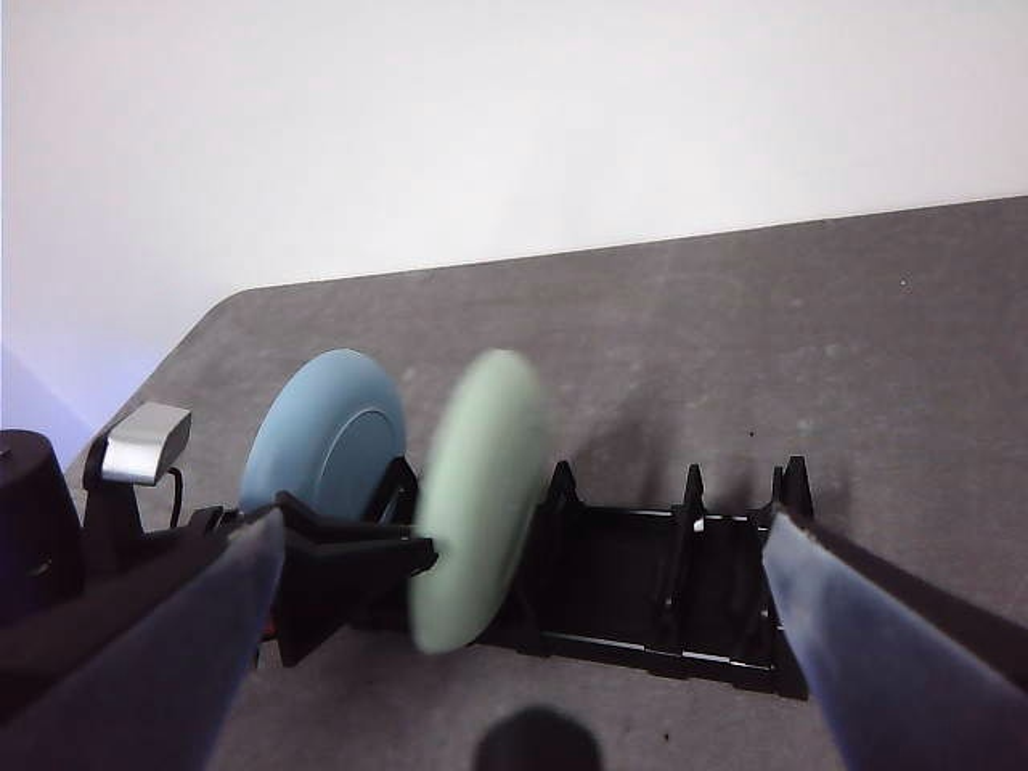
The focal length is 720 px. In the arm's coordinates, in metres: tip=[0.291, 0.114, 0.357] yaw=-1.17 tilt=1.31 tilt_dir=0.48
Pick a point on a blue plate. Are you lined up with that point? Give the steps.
Blue plate: pixel (330, 434)
Where the gripper would land if lowered vertically: below the picture
Error right in the picture: about -0.186 m
Error up in the picture: about 0.276 m
Picture right, in the arm's axes = (cos(yaw), sin(yaw)) = (cos(-1.17), sin(-1.17)) = (0.390, -0.921)
Picture up, in the arm's axes = (-sin(yaw), cos(yaw)) = (0.921, 0.390)
Move = error right * picture right + error up * picture up = -0.186 * (0.390, -0.921) + 0.276 * (0.921, 0.390) = (0.182, 0.279) m
Goal = tip + move = (0.291, 0.114) + (0.182, 0.279) = (0.473, 0.393) m
Length of the move = sqrt(0.182^2 + 0.279^2) = 0.333 m
Lined up (within 0.02 m)? 0.333 >= 0.02, so no
